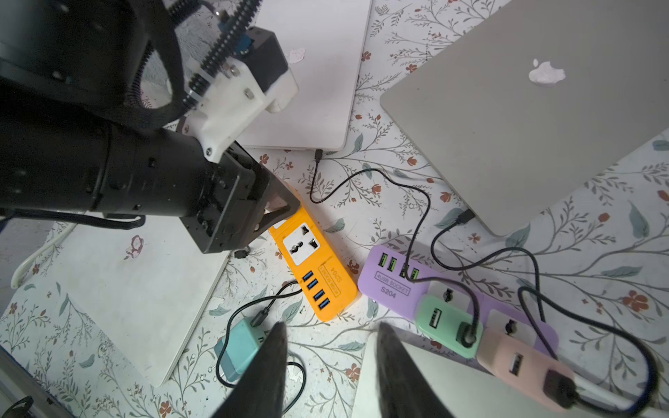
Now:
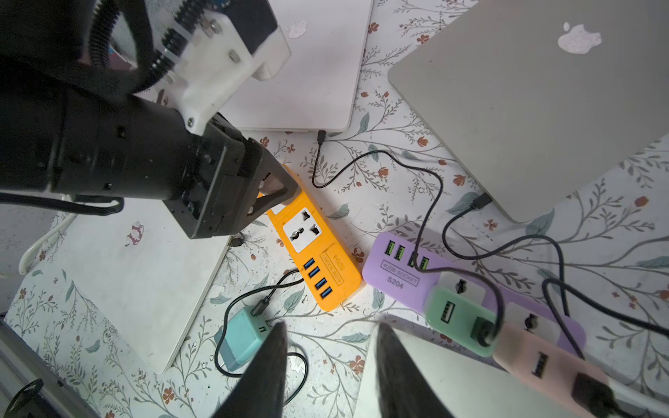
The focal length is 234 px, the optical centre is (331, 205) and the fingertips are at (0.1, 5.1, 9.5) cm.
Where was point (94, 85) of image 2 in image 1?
[132, 122]
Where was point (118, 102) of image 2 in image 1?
[150, 135]
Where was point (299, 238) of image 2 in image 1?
[298, 252]
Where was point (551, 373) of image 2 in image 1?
[525, 371]
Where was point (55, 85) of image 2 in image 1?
[102, 123]
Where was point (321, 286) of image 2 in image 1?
[319, 297]
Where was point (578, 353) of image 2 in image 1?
[551, 354]
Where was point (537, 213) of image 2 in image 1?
[515, 227]
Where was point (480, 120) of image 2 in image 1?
[463, 143]
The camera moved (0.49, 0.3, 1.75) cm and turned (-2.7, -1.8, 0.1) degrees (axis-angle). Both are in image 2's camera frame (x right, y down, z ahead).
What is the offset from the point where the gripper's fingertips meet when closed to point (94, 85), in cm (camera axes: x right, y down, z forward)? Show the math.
In image 1: (132, 122)
Lens distortion: small
With the camera's turn undone = (132, 122) rotated by (2.7, 1.8, -0.1) degrees = (141, 112)
Disparity in x = 141 - 94 = 47 px
Pixels from centre = 141 - 331 = -190 px
Depth = (focal length · move right - pixels from centre · move ahead) / disparity = (234 · 0.49 - (-190) · 1.75) / 47 = (114.66 - (-332.5)) / 47 = 447.16 / 47 = 9.5 cm
Right of the camera ≈ -9.7 cm
Down from the camera ≈ -4.5 cm
From the fingertips = (right, down, depth) - fingertips = (-9.7, -4.5, 9.5) - (0.1, 5.1, 9.5) = (-9.8, -9.6, 0.0) cm
Between the fingers? no
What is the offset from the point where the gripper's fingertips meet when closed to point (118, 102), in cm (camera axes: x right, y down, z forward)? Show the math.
In image 1: (150, 135)
Lens distortion: small
With the camera's turn undone = (150, 135) rotated by (2.7, 1.8, -0.1) degrees = (159, 125)
Disparity in x = 159 - 118 = 41 px
Pixels from centre = 159 - 331 = -172 px
Depth = (focal length · move right - pixels from centre · move ahead) / disparity = (234 · 0.49 - (-172) · 1.75) / 41 = (114.66 - (-301)) / 41 = 415.66 / 41 = 10.1 cm
Right of the camera ≈ -9.2 cm
Down from the camera ≈ -4.1 cm
From the fingertips = (right, down, depth) - fingertips = (-9.2, -4.1, 10.1) - (0.1, 5.1, 9.5) = (-9.3, -9.2, 0.6) cm
Between the fingers? no
